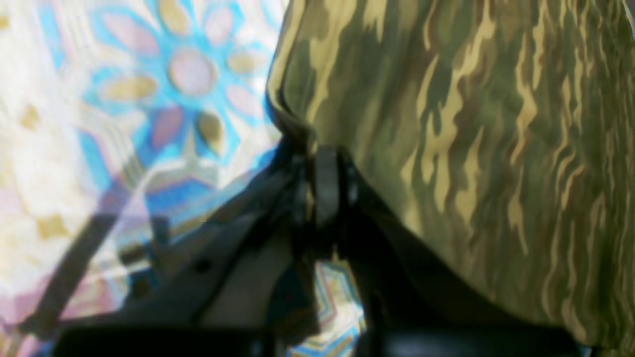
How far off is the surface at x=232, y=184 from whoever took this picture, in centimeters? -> The surface at x=232, y=184 sits about 11.0 cm away.
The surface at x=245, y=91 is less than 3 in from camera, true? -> no
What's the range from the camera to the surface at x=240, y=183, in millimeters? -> I'd estimate 111 mm.
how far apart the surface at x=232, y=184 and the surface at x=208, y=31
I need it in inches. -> Around 2.5 in.
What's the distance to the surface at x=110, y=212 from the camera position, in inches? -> About 3.6 in.
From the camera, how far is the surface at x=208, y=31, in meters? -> Somewhere near 0.109 m.
